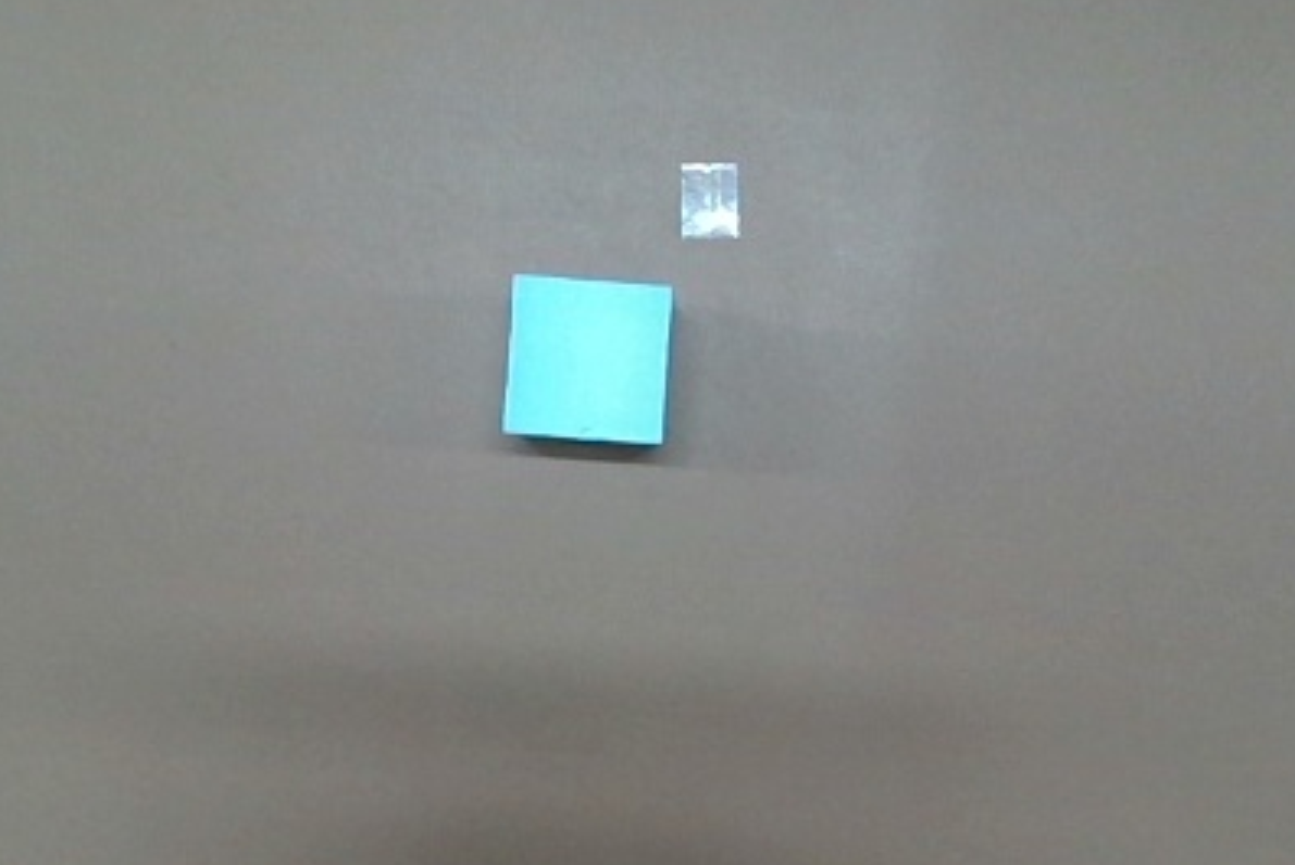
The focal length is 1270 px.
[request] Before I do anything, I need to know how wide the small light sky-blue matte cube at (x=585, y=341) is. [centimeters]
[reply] 6.1cm
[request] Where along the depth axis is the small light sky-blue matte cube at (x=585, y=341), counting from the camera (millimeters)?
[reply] 492mm
